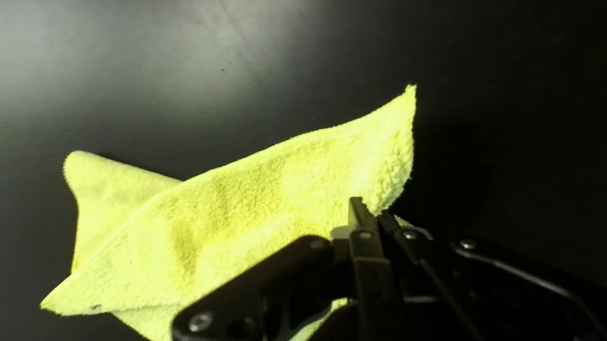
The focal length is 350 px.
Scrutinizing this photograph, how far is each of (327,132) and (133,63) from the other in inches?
6.59

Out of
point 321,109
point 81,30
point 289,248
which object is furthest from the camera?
point 81,30

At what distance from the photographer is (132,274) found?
0.250 m

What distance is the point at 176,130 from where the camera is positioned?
0.260 metres

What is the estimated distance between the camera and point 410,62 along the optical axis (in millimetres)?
192

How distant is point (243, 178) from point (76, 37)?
191mm

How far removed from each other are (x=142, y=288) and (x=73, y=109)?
161 millimetres

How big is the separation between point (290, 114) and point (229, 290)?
146 millimetres

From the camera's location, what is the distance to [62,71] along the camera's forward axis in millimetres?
287

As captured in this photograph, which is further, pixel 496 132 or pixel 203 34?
pixel 203 34

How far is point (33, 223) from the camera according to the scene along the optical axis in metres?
0.325

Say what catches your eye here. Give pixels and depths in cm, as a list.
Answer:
- towel [265, 204]: 21.8 cm

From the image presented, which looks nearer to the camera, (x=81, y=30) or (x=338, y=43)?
(x=338, y=43)

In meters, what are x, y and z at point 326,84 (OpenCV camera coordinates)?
(0.013, -0.054, 0.212)

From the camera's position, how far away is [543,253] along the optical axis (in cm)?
18.5

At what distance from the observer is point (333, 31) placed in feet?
0.672

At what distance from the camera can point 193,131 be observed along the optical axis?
0.254 metres

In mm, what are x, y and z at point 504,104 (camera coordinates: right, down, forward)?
(103, -35, 180)
